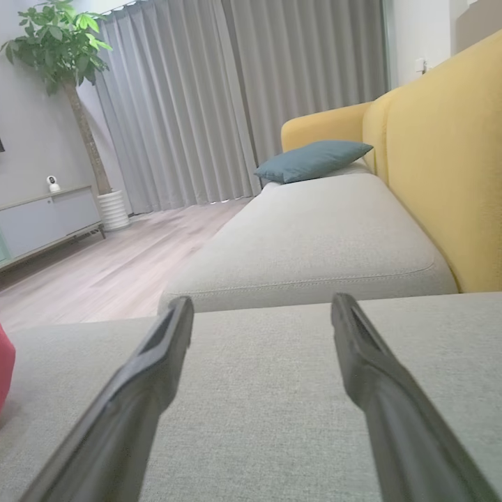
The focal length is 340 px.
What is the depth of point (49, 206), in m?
2.571
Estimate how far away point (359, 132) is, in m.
2.525
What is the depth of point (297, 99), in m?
3.360
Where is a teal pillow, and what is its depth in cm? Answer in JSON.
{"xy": [311, 161], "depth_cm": 161.0}
